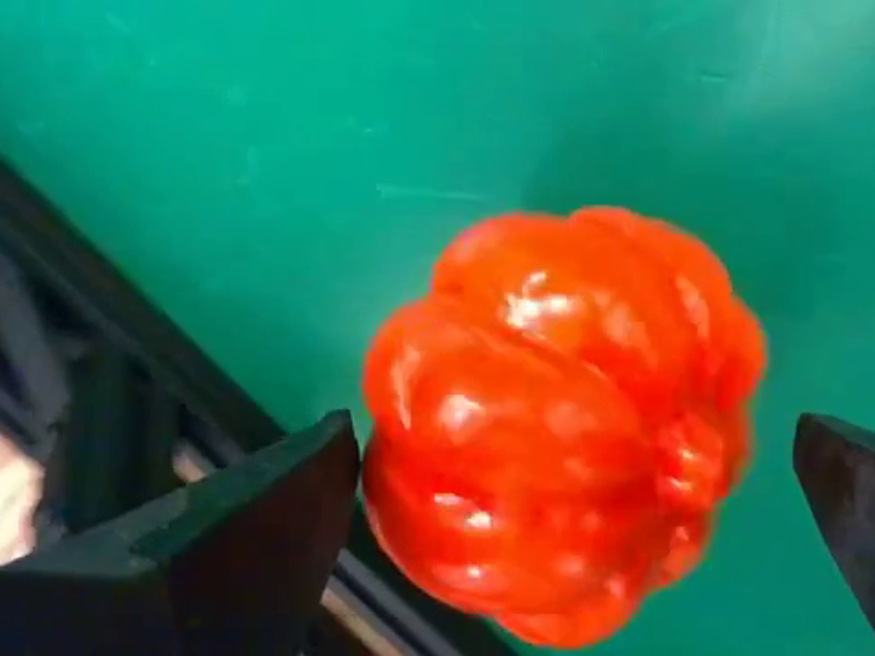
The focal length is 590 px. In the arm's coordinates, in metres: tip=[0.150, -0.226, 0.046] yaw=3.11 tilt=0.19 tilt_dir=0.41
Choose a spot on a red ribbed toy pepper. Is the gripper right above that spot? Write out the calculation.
Red ribbed toy pepper: pixel (559, 421)
Spot straight below the gripper: (582, 437)
Error right in the picture ≈ -0.002 m
Error up in the picture ≈ 0.014 m
Picture right, in the arm's axes = (cos(yaw), sin(yaw)) = (cos(3.11), sin(3.11)) = (-1.000, 0.032)
Picture up, in the arm's axes = (-sin(yaw), cos(yaw)) = (-0.032, -1.000)
Move = error right * picture right + error up * picture up = -0.002 * (-1.000, 0.032) + 0.014 * (-0.032, -1.000) = (0.002, -0.014) m
Goal = tip + move = (0.150, -0.226) + (0.002, -0.014) = (0.152, -0.240) m
Length of the move = sqrt(0.002^2 + (-0.014)^2) = 0.014 m
Lined up (within 0.02 m)? 0.014 < 0.02, so yes
